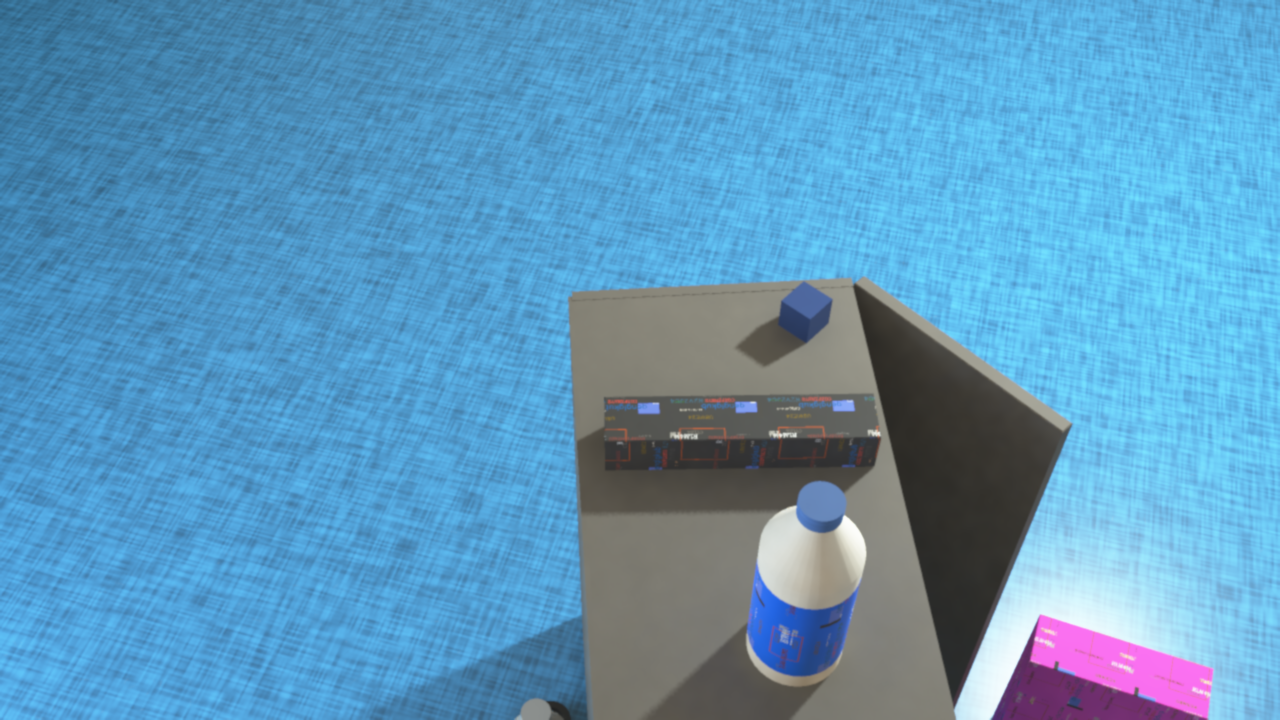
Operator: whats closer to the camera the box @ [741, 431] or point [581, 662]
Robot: box @ [741, 431]
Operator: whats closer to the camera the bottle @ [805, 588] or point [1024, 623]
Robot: bottle @ [805, 588]
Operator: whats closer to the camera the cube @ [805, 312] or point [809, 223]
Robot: cube @ [805, 312]
